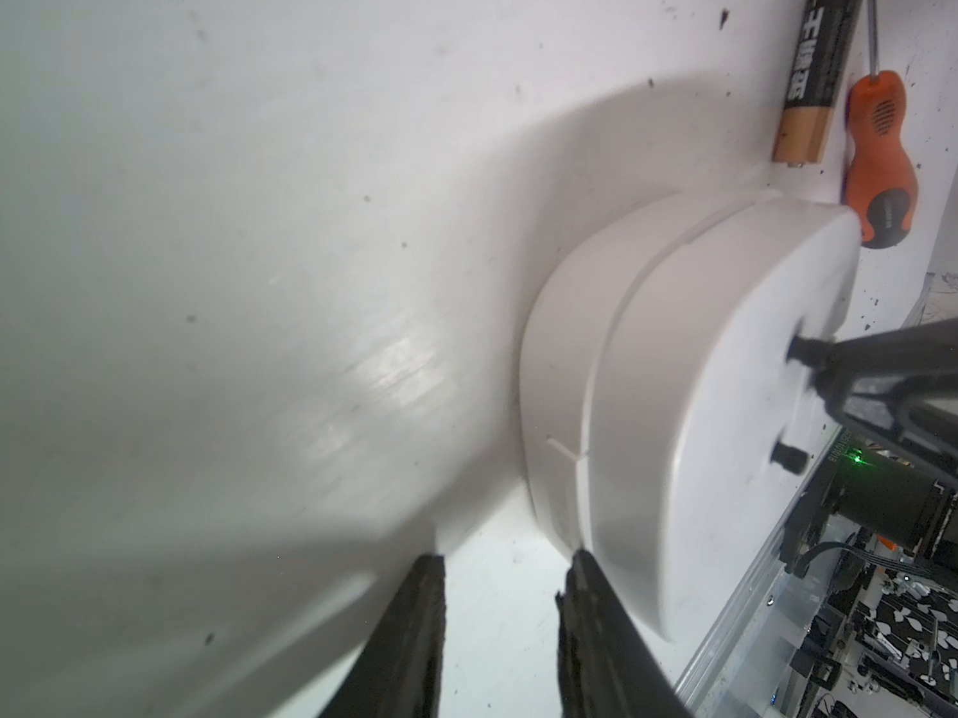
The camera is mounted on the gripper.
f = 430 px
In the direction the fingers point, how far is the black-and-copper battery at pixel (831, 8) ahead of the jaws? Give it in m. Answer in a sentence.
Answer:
The forward distance from the fingertips along the gripper's pointing direction to the black-and-copper battery at pixel (831, 8) is 0.094 meters.
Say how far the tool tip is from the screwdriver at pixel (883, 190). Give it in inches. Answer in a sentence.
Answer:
The gap between the jaw tips and the screwdriver at pixel (883, 190) is about 9.0 inches.
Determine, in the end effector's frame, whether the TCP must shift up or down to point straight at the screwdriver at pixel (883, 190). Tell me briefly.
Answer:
Move up.
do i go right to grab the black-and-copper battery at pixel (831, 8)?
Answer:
Yes.
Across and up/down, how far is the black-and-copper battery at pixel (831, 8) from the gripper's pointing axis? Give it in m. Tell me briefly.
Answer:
Shift 0.098 meters to the right and 0.110 meters up.
